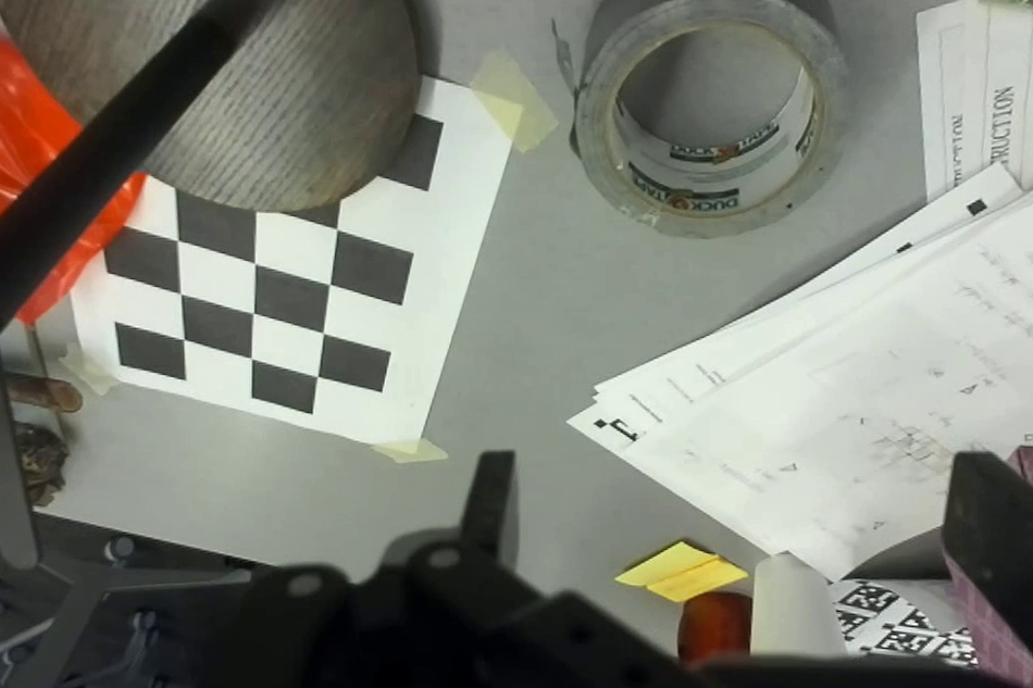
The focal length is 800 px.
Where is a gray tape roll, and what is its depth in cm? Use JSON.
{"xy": [704, 192], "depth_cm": 33.3}
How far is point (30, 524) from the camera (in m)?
0.244
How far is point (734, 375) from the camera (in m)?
0.457
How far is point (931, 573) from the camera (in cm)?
59.1
